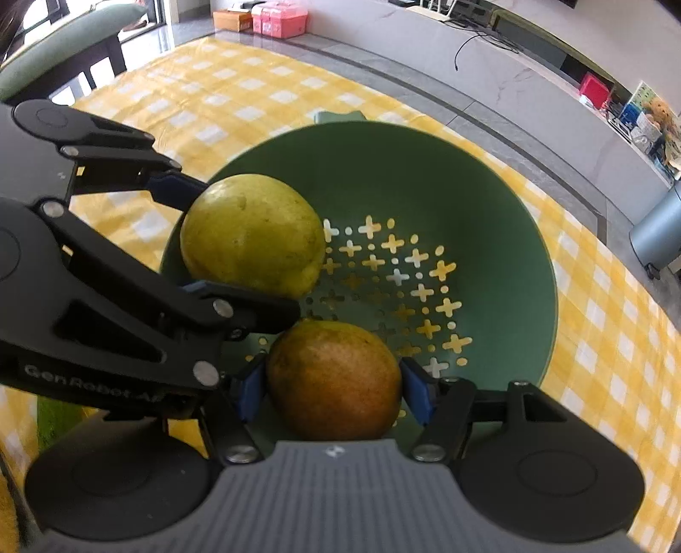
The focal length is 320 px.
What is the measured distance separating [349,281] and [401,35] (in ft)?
5.213

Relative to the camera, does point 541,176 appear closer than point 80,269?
No

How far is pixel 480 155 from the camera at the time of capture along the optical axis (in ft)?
1.107

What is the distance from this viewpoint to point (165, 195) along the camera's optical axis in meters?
0.131

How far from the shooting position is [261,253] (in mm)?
119

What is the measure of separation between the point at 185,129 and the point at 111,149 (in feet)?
0.823

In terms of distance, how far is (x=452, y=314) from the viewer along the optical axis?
0.646 ft

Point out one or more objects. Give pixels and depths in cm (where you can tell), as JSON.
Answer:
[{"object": "reddish mango", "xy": [334, 379], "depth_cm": 10.6}, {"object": "green colander", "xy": [490, 179]}]

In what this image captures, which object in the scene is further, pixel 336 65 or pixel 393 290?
pixel 336 65

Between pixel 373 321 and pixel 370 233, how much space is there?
0.196ft

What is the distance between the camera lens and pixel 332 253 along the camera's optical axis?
0.221 m

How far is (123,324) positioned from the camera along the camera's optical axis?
2.41 inches

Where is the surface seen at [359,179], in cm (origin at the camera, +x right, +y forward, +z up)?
(1.5, 20.1, 7.0)

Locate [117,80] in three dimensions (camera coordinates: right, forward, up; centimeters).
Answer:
(-38.5, 37.0, 36.2)

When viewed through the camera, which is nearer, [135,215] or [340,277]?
[340,277]

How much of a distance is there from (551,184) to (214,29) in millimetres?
2207

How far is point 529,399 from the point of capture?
0.245 ft

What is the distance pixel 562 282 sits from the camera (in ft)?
0.865
